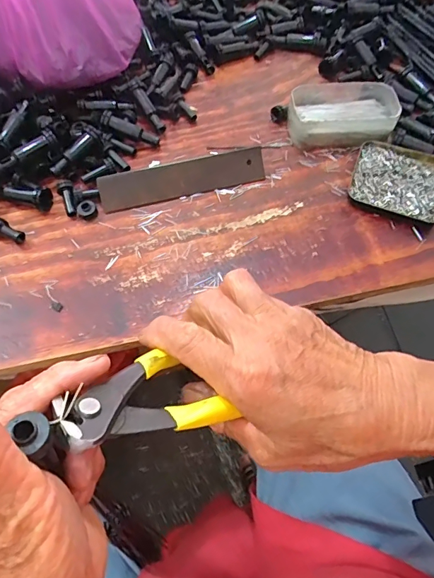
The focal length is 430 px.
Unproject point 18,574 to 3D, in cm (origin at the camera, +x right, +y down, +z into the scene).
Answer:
(-7.9, 11.3, 16.9)

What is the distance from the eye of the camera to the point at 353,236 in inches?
16.90

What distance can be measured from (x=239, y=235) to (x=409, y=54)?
0.34m

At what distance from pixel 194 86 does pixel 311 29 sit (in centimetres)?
18.0

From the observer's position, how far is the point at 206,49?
21.86 inches

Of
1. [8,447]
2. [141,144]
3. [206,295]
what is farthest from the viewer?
[141,144]

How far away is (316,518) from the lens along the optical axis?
431 millimetres

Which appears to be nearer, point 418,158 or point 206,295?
point 206,295

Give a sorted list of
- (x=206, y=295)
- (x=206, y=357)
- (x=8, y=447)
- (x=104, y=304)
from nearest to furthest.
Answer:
(x=8, y=447) < (x=206, y=357) < (x=206, y=295) < (x=104, y=304)

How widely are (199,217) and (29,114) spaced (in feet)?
0.70

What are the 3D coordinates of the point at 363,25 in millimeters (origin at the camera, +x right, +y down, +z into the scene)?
(190, -342, 557)

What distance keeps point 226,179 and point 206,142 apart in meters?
0.07

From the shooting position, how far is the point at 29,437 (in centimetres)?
17.6

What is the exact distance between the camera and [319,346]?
23.0 cm

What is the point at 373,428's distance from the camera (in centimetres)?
20.9

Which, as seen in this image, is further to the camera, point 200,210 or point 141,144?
point 141,144

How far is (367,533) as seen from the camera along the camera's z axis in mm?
410

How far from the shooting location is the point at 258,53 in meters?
0.56

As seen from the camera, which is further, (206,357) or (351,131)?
(351,131)

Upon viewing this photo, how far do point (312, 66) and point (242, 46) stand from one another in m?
0.10

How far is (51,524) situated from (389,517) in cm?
35.5

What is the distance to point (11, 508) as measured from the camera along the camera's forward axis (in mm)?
166

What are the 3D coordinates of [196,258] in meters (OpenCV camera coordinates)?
(-0.020, -0.030, 0.417)
